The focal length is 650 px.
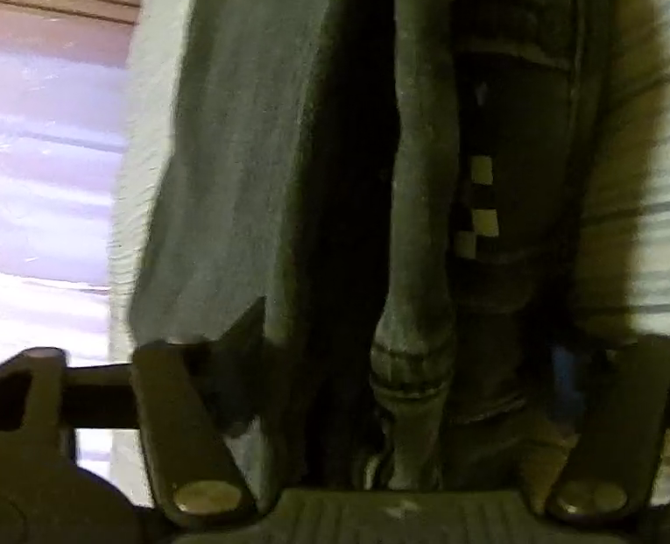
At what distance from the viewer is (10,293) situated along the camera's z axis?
1.695m

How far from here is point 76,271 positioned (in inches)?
69.60

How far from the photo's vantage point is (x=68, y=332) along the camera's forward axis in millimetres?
1749

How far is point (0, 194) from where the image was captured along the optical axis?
1.697 m

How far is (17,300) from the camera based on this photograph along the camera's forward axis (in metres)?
1.702

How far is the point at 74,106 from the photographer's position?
5.839ft
